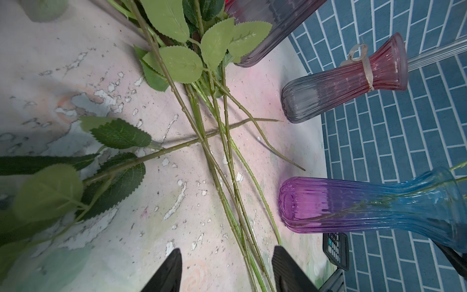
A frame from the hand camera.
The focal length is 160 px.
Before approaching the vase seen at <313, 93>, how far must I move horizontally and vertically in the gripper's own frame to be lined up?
20 centimetres right and 5 centimetres up.

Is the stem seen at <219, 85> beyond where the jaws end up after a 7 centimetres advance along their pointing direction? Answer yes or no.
Yes.

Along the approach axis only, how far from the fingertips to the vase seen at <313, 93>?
33 centimetres.

